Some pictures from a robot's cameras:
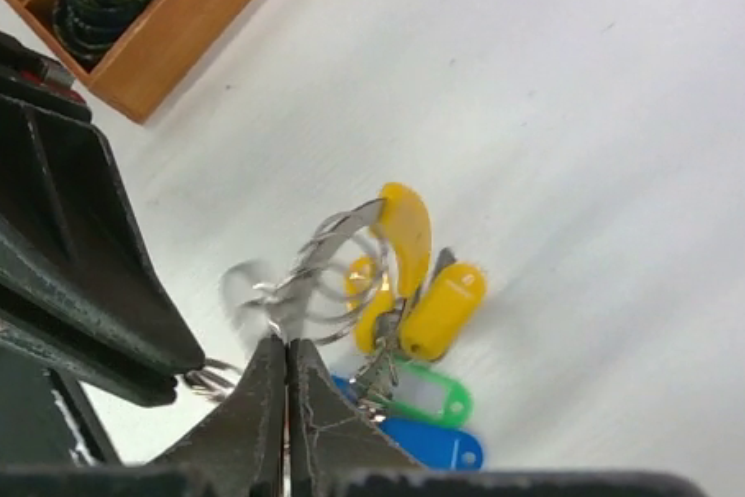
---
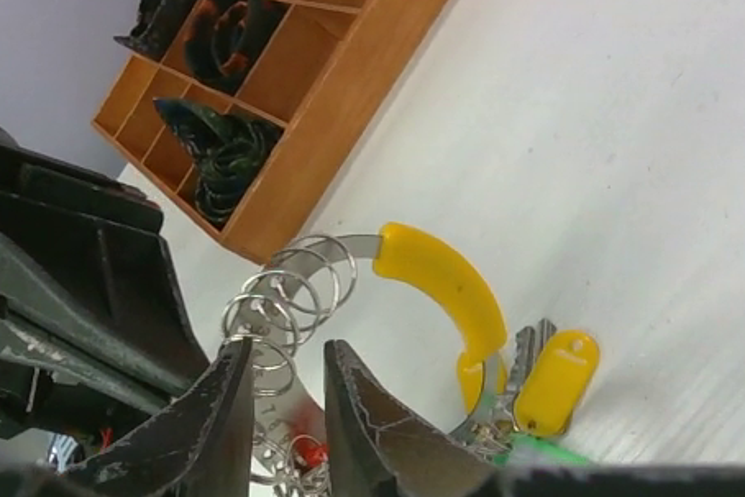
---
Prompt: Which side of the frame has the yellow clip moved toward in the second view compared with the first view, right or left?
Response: Right

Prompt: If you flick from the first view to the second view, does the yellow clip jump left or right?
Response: Right

